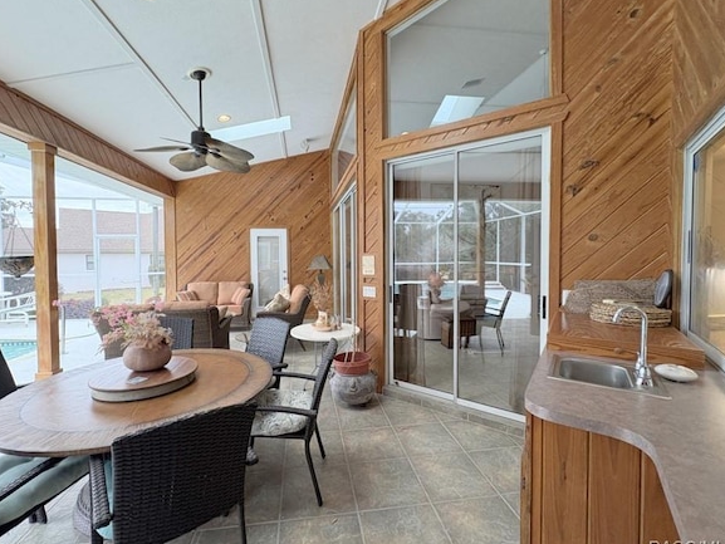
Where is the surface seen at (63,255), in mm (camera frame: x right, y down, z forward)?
(-7248, -406, 8096)

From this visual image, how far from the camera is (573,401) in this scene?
1.34 metres

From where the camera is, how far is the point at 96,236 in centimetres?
754

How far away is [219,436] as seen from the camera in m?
1.35

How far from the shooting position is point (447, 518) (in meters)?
1.94

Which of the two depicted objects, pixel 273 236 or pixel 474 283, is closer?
pixel 474 283

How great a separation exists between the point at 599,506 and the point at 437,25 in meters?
3.58

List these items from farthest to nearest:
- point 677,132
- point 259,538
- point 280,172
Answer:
point 280,172 → point 677,132 → point 259,538

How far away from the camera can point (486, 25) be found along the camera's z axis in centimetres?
290

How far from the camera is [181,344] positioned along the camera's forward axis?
2.87 meters

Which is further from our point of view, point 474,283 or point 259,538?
point 474,283

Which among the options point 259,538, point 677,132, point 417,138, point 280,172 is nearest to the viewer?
point 259,538

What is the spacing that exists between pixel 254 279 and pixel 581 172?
22.2 feet

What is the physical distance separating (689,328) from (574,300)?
0.58 metres

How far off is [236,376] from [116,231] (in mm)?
8079

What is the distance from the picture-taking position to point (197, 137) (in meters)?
2.94

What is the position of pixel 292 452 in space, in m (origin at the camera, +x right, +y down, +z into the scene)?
(-0.53, 1.34, 2.59)

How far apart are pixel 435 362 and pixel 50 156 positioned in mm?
4837

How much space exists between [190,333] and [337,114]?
13.7 ft

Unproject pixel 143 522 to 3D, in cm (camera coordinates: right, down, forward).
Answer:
(-80, 91, 126)

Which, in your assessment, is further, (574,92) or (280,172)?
(280,172)

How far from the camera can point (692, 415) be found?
123 cm

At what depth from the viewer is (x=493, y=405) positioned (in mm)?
3039
